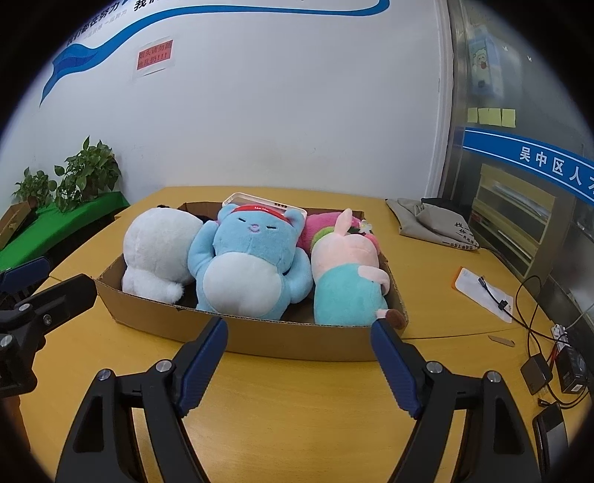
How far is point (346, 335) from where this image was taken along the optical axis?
0.233 metres

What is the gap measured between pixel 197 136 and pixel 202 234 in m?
0.802

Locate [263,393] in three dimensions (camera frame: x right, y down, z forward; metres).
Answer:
(-0.041, 0.154, 0.224)

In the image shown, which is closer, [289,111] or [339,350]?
[339,350]

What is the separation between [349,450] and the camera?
0.555 feet

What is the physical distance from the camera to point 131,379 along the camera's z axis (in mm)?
61

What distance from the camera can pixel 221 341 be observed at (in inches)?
4.12

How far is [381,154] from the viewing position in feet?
2.843

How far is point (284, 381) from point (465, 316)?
353 millimetres

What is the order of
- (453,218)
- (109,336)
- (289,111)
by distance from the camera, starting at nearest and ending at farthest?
(109,336) < (453,218) < (289,111)

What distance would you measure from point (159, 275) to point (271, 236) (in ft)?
0.560

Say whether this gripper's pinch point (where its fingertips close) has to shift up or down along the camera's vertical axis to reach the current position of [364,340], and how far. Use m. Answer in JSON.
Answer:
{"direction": "down", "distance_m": 0.057}

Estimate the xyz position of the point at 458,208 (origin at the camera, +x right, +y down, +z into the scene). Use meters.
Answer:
(0.677, -0.204, 0.792)

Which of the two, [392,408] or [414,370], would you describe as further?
[392,408]

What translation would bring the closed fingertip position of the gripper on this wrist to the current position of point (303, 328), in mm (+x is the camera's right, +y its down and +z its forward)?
(4, 37, 99)

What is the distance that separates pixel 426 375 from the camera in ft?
0.223

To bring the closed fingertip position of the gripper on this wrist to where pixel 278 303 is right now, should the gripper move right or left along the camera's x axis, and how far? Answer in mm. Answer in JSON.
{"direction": "left", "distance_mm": 27}

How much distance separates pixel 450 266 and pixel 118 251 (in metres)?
0.837

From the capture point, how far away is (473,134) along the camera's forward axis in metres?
0.658

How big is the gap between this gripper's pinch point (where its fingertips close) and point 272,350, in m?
0.152

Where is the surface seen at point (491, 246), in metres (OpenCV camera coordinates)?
(0.714, -0.039, 0.632)

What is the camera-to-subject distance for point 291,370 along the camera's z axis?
0.839 feet

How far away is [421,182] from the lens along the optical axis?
0.914 m

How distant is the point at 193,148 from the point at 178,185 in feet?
0.653

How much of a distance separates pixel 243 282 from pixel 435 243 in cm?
59.3

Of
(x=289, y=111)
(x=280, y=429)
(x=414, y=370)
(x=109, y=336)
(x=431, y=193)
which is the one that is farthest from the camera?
(x=431, y=193)

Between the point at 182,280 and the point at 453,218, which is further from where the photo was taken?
the point at 453,218
